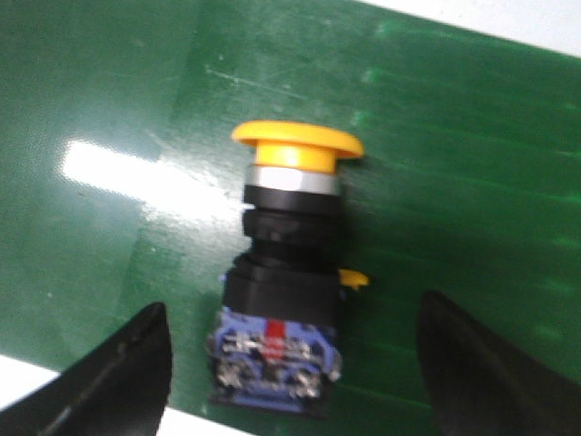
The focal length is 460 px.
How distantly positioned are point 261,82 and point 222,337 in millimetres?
88

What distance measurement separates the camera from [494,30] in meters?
0.16

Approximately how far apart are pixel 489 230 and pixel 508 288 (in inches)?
0.79

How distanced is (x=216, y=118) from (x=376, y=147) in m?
0.06

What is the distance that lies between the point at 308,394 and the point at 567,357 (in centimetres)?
9.2

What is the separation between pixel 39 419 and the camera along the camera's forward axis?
2.68 inches

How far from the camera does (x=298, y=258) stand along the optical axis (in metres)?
0.12

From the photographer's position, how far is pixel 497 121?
6.08 inches

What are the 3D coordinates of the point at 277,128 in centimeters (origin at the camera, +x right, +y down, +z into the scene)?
(-0.3, -2.4, 12.1)

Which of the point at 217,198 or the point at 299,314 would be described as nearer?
the point at 299,314

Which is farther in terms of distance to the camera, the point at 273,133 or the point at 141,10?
the point at 141,10

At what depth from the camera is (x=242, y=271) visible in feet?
0.40

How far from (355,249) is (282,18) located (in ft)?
0.28

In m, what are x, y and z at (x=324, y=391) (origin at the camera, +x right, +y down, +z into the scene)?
(0.009, 0.044, 0.117)

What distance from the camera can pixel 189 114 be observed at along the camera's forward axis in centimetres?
15.9

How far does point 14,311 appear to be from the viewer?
0.520 feet

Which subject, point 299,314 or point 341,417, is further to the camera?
point 341,417

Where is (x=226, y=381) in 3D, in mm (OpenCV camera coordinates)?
(-16, 41, 117)

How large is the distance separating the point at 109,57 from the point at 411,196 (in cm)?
11.6

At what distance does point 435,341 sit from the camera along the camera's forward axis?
10.3cm

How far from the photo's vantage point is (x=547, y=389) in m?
0.07
